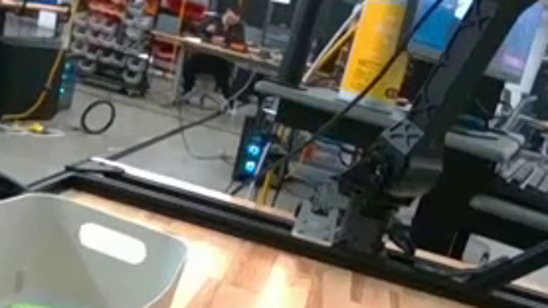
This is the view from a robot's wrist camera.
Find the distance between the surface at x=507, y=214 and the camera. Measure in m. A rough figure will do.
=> About 1.07 m.
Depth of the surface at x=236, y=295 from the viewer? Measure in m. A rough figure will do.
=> About 0.61 m.
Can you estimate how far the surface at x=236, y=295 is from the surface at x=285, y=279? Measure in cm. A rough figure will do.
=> My estimate is 8 cm.
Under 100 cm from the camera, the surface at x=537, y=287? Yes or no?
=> yes
